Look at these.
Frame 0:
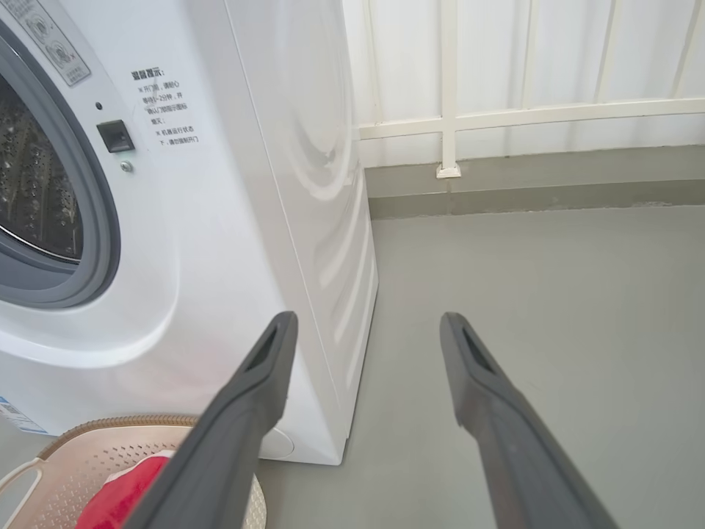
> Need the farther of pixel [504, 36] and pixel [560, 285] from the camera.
Looks like pixel [504, 36].
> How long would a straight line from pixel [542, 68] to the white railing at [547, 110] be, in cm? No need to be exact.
Looks like 11 centimetres.
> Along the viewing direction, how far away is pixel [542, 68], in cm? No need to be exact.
That's 93 centimetres.
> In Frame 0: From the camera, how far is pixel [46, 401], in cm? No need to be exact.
Close to 52 centimetres.
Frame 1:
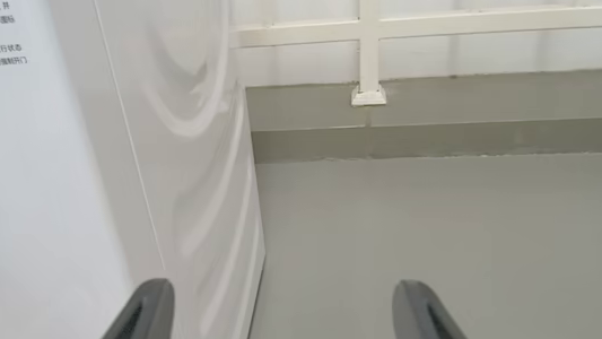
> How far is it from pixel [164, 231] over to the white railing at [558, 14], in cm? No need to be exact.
Around 95 centimetres, point to point.
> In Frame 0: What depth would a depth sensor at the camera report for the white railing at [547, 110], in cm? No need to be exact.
Depth: 94 centimetres.
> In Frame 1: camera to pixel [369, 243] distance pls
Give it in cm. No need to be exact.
It's 87 centimetres away.
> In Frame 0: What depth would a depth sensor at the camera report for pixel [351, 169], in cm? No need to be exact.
Roughly 56 centimetres.
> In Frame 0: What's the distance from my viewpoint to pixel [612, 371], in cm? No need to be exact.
55 centimetres or so.
